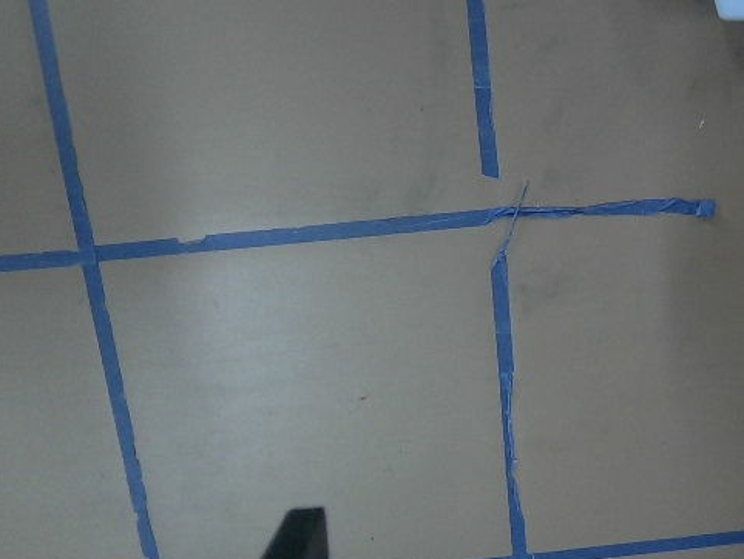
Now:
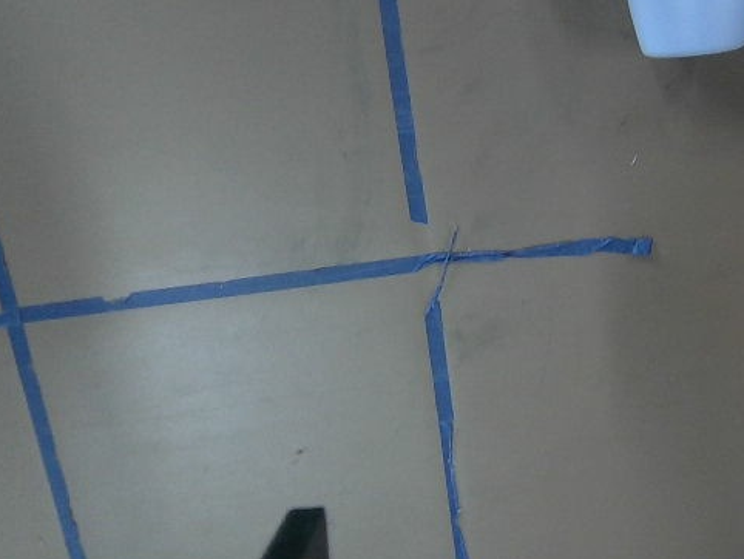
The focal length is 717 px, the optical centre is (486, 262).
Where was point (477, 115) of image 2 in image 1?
[552, 73]
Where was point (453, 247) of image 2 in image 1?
[522, 202]
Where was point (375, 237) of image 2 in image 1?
[447, 189]
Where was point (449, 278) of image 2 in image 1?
[517, 233]
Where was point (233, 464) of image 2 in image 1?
[297, 408]
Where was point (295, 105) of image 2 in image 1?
[376, 57]
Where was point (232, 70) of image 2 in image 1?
[317, 19]
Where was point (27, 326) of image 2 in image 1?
[102, 265]
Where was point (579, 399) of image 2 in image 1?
[636, 356]
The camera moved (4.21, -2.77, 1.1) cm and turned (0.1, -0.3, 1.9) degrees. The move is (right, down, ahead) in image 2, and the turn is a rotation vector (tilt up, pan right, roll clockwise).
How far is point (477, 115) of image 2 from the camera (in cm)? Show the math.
Same point in image 1: (552, 73)
Lens distortion: small
With the camera's turn undone = (552, 73) rotated by (-0.1, 0.3, -1.9) degrees = (549, 72)
Disparity in x = 549 − 477 = 72 px
Pixels from centre = 549 − 486 = 63 px
Depth = (focal length × move right − pixels from centre × move ahead) / disparity = (717 × 4.21 − 63 × 1.1) / 72 = (3018.57 − 69.3) / 72 = 2949.27 / 72 = 41.0 cm
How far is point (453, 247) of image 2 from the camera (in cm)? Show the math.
Same point in image 1: (522, 202)
Lens distortion: small
With the camera's turn undone = (522, 202) rotated by (-0.1, 0.3, -1.9) degrees = (524, 202)
Disparity in x = 524 − 453 = 71 px
Pixels from centre = 524 − 486 = 38 px
Depth = (focal length × move right − pixels from centre × move ahead) / disparity = (717 × 4.21 − 38 × 1.1) / 71 = (3018.57 − 41.8) / 71 = 2976.77 / 71 = 41.9 cm
